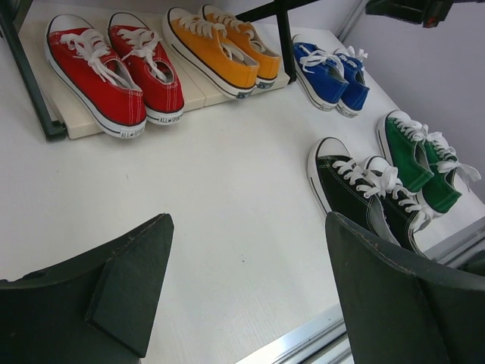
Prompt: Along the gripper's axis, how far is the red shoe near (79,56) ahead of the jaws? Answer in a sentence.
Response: The red shoe near (79,56) lies ahead of the gripper tips, along the gripper axis, by 32.0 centimeters.

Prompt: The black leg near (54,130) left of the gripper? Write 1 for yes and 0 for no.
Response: 1

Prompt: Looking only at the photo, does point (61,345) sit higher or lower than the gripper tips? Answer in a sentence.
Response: In the photo, point (61,345) appears lower than the gripper tips.

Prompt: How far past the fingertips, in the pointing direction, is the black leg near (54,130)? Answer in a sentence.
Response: Depth-wise, along the approach, the black leg near (54,130) lies in front of the fingers by 22.2 centimeters.

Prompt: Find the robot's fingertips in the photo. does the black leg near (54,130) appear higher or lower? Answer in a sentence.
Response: The black leg near (54,130) is higher in the photo.

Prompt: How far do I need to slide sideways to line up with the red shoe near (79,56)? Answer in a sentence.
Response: The arm's lateral step to align the jaws with the red shoe near (79,56) is 24.0 centimeters left.

